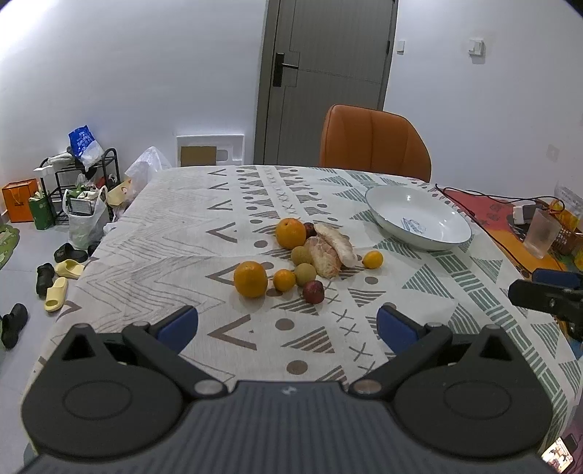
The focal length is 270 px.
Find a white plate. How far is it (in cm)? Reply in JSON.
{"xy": [414, 216], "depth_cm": 48.9}
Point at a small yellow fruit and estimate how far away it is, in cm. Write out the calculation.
Position in the image: (284, 279)
Edge pixels: (284, 269), (284, 292)
Size in the image = 292 - 269 = 23 px
Physical size: about 2.5 cm
Depth = focal length * physical size / size in the image = 270 * 2.5 / 23 = 29.3 cm
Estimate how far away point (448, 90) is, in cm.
106.9
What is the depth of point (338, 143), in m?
0.82
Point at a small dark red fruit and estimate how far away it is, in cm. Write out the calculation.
Position in the image: (312, 293)
Edge pixels: (313, 280), (313, 304)
Size in the image = 304 - 280 = 24 px
Physical size: about 2.6 cm
Depth = focal length * physical size / size in the image = 270 * 2.6 / 24 = 29.2 cm
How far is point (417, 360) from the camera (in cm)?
6.7
